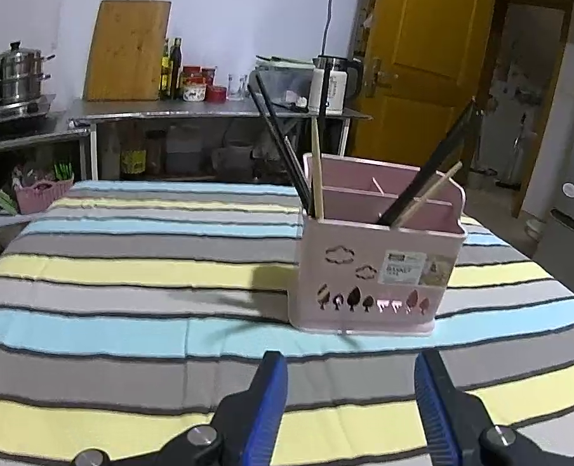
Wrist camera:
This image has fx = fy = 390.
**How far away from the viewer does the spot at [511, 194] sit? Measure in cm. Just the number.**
345.3

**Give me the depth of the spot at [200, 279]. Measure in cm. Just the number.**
39.8

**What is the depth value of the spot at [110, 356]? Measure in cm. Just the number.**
28.6

